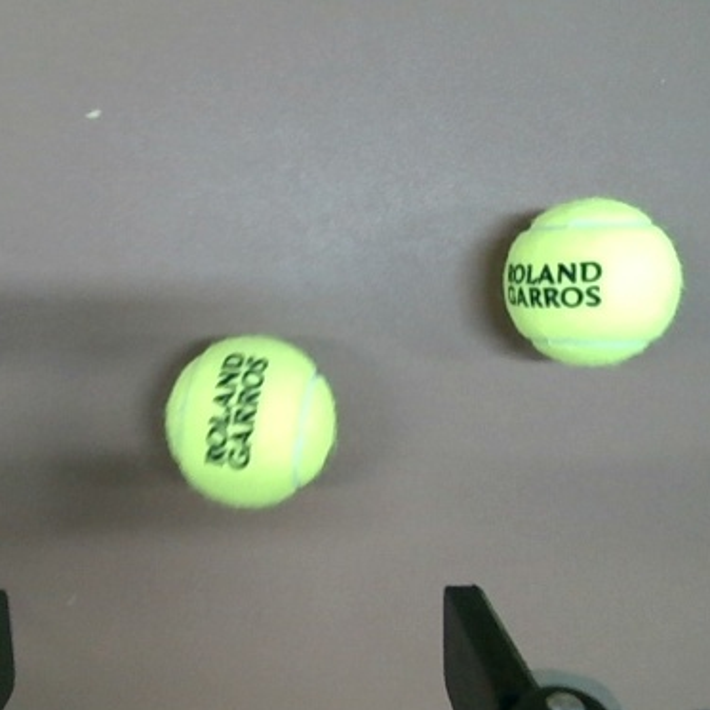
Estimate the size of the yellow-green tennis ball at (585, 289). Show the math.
Actual size ≈ 6.3 cm
Opposite edges: (533, 342), (651, 223)
Apparent size = √((651 − 533)² + (342 − 223)²) = 168 px
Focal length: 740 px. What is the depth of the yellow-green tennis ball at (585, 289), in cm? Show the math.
Distance = focal length × actual size / apparent size = 740 × 6.3 / 168 = 27.8 cm
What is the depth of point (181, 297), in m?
0.324
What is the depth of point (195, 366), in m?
0.288
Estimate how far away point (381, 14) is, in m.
0.318
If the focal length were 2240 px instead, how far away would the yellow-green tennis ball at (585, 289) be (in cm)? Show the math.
Distance = focal length × actual size / apparent size = 2240 × 6.3 / 168 = 84.0 cm
